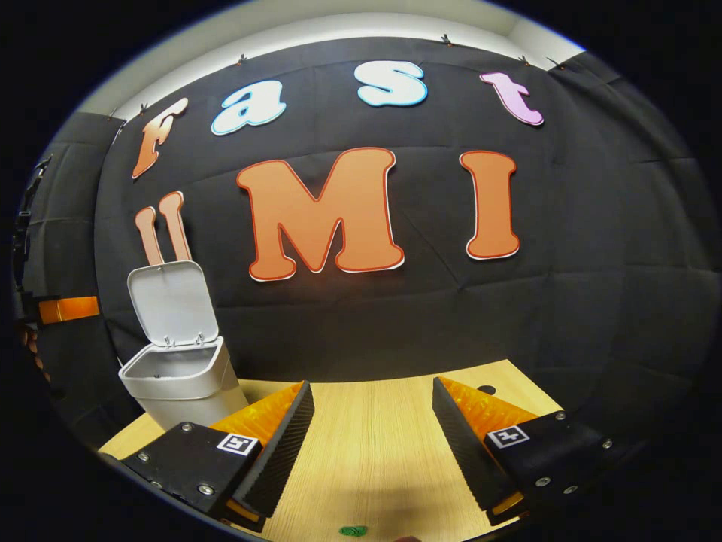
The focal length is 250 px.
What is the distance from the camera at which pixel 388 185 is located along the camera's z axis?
2.000 feet

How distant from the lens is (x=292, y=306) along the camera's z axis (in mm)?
687

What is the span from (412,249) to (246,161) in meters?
0.560

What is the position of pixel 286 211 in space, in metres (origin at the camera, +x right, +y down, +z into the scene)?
(-0.200, -0.179, 0.616)

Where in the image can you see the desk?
(377, 443)

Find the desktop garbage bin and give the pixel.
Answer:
(182, 380)

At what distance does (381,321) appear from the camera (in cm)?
69.6

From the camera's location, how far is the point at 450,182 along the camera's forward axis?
603 mm

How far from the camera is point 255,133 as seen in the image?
565 millimetres

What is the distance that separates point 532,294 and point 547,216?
309mm

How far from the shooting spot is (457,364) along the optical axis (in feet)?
2.431

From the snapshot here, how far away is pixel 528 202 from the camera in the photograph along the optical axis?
611 millimetres

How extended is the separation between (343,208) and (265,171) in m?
0.254

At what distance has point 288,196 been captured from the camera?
1.987 feet

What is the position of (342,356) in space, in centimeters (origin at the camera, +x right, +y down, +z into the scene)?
(-5.9, 30.4, 72.7)

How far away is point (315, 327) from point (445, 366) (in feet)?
1.518
